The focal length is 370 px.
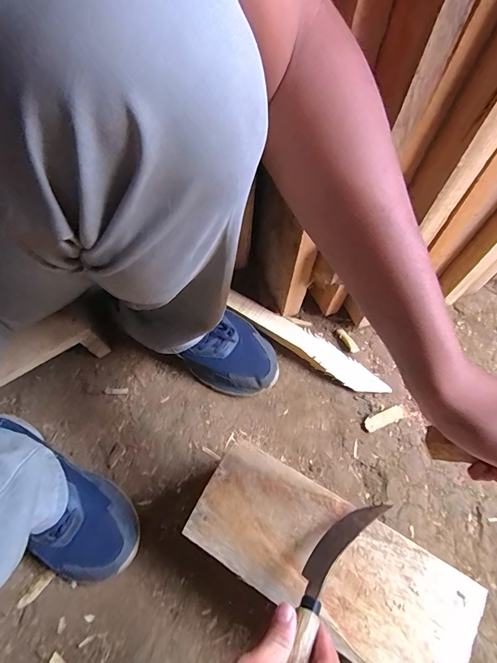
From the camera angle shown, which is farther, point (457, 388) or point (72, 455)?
point (72, 455)

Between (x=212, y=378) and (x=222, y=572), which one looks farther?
(x=212, y=378)

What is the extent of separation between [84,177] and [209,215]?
6.9 centimetres

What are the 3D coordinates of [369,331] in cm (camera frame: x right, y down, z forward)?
(20.0, 0.0, 61.4)

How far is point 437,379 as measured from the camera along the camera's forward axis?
0.23m

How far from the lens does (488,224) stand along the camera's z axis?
0.48 metres

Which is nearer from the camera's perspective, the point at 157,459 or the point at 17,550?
the point at 17,550

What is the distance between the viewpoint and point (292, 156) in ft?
0.80

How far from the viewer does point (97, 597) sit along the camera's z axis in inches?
18.49

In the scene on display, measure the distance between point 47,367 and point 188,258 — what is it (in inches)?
18.52

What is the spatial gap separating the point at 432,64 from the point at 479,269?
1.100 feet

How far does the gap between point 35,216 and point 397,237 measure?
206 mm

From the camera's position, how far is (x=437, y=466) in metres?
0.52

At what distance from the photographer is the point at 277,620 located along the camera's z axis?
0.29 m

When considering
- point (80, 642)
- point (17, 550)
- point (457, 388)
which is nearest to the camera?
point (457, 388)

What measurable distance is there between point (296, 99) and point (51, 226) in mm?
162

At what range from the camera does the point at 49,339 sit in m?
0.49

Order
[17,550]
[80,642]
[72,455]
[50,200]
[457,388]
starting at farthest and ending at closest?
1. [72,455]
2. [80,642]
3. [17,550]
4. [457,388]
5. [50,200]

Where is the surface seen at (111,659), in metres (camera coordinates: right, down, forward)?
(-0.165, 0.393, 0.443)

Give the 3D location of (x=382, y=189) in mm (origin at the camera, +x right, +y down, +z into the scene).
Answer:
(84, -89, 231)

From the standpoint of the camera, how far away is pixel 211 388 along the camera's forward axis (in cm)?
58.0

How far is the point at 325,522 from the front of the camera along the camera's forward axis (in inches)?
14.92

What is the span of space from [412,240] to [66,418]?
0.54m
